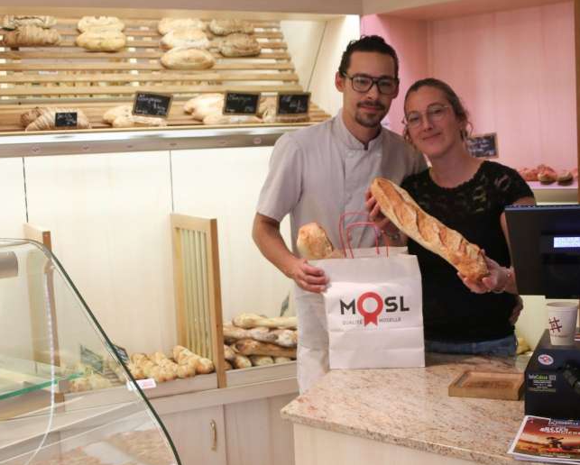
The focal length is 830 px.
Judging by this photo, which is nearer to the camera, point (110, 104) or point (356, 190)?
point (356, 190)

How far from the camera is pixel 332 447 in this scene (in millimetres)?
1943

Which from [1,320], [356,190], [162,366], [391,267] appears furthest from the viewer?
[162,366]

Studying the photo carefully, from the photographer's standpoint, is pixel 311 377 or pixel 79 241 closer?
pixel 311 377

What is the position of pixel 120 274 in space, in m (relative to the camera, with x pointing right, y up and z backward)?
(-0.79, -0.20, -3.85)

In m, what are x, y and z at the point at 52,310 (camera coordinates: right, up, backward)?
(-0.45, -0.15, -1.57)

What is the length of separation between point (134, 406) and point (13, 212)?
2.25m

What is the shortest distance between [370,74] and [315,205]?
49cm

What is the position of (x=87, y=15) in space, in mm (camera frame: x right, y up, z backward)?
(-851, 914, -3469)

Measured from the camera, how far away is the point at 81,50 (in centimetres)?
367

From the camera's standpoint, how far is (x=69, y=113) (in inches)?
133

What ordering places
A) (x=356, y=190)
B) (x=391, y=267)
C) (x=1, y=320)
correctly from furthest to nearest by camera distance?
1. (x=356, y=190)
2. (x=391, y=267)
3. (x=1, y=320)

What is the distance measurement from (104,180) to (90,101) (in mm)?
366

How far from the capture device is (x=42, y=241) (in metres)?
3.09

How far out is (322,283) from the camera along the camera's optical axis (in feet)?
7.31

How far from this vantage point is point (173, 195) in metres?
3.93

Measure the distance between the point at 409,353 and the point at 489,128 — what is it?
2.33m

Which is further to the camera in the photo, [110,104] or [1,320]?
[110,104]

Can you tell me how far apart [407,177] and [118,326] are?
173 centimetres

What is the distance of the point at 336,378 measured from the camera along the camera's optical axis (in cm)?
220

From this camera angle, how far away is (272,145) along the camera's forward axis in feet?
12.1

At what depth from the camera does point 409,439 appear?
179cm

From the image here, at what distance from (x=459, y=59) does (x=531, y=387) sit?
2773mm
